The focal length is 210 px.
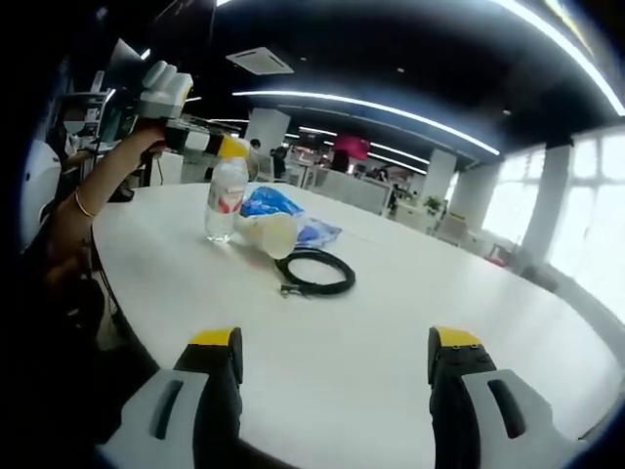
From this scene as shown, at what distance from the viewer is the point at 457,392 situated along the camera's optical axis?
0.167 feet

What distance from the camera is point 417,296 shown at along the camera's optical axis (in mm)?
373

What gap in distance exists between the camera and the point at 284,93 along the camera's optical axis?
390.9cm

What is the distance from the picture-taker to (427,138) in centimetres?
453.6

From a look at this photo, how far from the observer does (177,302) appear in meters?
0.178

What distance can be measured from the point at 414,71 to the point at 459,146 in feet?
9.136

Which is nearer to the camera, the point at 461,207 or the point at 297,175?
the point at 297,175

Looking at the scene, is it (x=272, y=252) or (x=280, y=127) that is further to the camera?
(x=280, y=127)

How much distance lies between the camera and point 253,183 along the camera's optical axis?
1045 millimetres

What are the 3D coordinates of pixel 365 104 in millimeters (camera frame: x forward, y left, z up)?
(3672, -700, 2833)

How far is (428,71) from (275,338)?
3.417 metres

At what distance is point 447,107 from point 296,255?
3944mm

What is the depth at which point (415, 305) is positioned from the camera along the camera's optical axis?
34.0 centimetres

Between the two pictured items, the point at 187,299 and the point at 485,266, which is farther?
the point at 485,266

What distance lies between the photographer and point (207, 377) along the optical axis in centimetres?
5.6

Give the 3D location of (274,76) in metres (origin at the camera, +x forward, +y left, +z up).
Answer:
(3.326, 1.234, 3.476)

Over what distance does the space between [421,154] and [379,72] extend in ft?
10.321
